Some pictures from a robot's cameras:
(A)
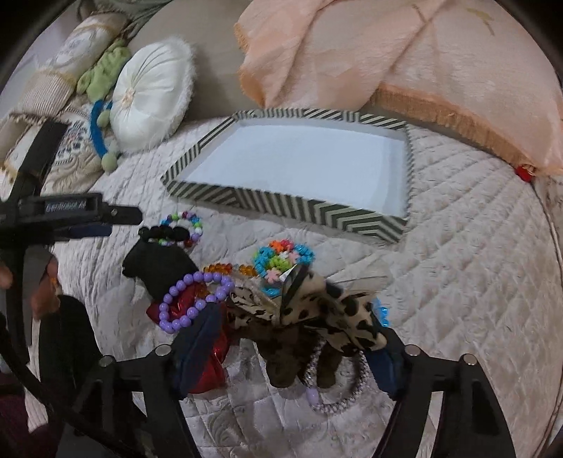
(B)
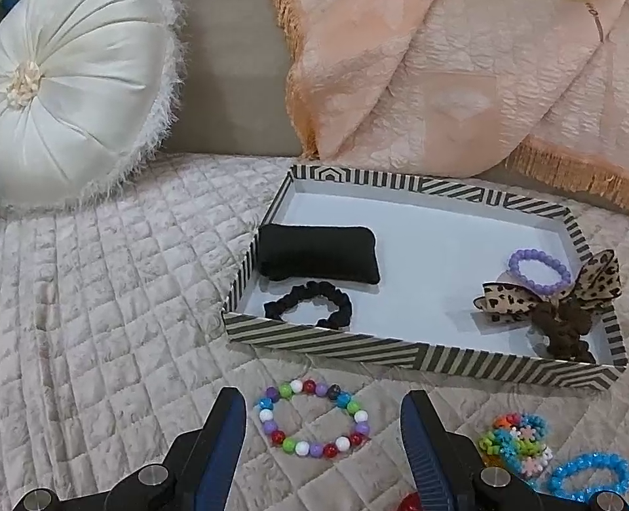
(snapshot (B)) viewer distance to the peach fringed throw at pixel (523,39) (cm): 40.2
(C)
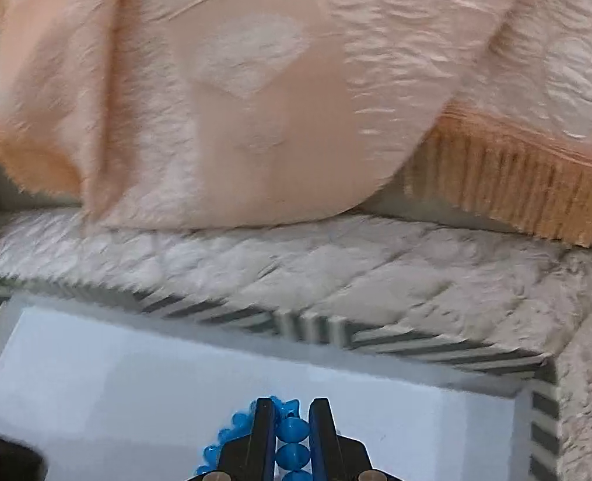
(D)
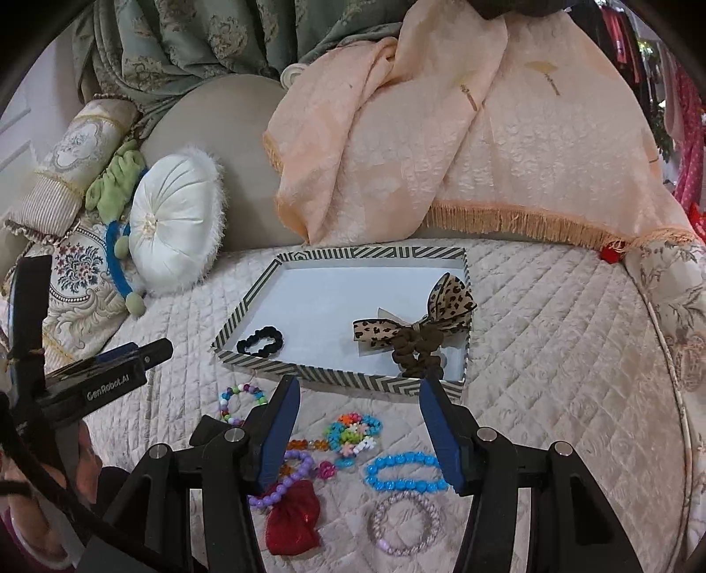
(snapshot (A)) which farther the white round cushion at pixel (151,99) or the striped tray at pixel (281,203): white round cushion
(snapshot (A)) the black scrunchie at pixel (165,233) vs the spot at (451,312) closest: spot at (451,312)
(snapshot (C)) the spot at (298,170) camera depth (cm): 18.3
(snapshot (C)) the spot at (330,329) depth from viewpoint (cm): 13.2
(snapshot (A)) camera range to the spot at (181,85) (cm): 39.3
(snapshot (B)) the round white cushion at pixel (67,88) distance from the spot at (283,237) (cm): 36.3
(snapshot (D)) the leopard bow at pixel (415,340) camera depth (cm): 29.6
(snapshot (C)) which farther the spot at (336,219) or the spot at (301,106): spot at (336,219)
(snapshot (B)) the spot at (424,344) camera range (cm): 26.7
